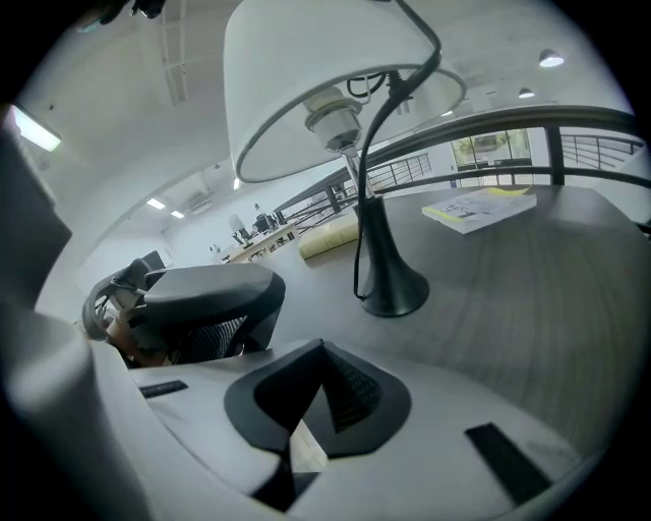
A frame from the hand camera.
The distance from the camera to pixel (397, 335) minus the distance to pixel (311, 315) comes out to -88 mm.
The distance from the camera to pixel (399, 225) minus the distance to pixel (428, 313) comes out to 243 mm.
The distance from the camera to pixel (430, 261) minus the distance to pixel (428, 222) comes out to -111 mm.
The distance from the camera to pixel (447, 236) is 251 mm.
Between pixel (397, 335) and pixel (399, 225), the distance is 326 mm.
